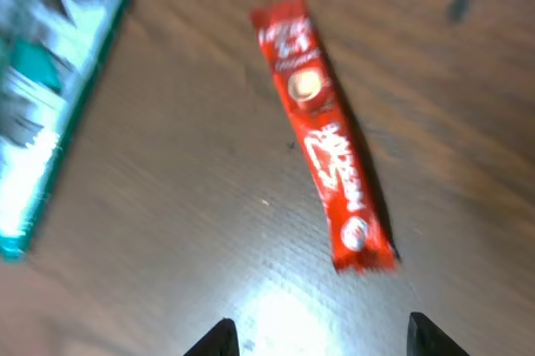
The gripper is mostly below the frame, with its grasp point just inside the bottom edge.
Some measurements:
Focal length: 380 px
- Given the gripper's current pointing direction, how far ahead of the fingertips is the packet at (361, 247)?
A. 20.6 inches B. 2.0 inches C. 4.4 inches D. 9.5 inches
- C.
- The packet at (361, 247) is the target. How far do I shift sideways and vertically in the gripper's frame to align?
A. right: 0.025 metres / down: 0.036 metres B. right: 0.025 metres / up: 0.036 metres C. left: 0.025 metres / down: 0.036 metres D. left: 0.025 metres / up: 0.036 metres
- A.
